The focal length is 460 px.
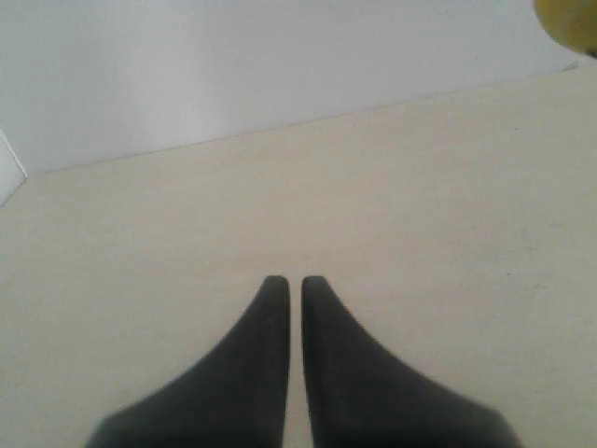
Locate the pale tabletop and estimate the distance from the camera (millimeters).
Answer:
[141,281], 423 millimeters

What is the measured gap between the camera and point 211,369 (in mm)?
73

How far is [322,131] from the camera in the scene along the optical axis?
2.021 ft

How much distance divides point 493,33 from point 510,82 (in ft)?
0.253

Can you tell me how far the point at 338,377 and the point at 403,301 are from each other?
0.964 feet

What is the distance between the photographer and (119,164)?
64.5cm

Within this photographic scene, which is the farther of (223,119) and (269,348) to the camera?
(223,119)

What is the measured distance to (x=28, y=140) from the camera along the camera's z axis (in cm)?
63.2

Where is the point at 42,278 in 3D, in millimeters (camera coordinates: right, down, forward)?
(-249, 74, 454)

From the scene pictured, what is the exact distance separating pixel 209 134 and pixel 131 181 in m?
0.123

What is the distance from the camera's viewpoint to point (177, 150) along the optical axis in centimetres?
64.8

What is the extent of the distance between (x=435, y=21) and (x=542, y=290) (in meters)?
0.365

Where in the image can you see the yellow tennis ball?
[571, 22]

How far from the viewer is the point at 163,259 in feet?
1.462

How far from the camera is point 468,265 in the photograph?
36.9 cm

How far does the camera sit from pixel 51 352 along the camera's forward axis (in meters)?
0.371

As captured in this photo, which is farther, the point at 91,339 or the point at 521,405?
the point at 91,339

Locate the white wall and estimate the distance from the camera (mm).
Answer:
(234, 65), 584 mm

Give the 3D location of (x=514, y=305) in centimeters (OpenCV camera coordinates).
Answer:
(15.5, 7.3, 33.0)

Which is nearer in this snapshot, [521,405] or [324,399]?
[324,399]
